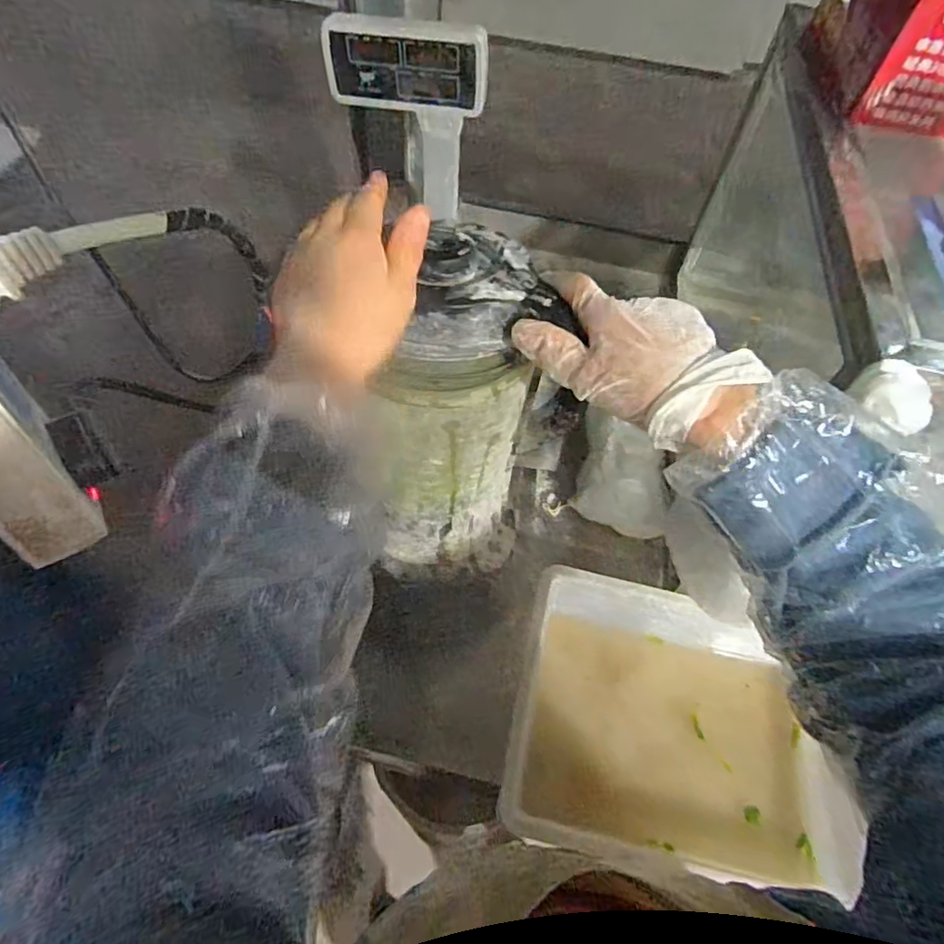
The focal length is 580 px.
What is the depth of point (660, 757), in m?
0.589
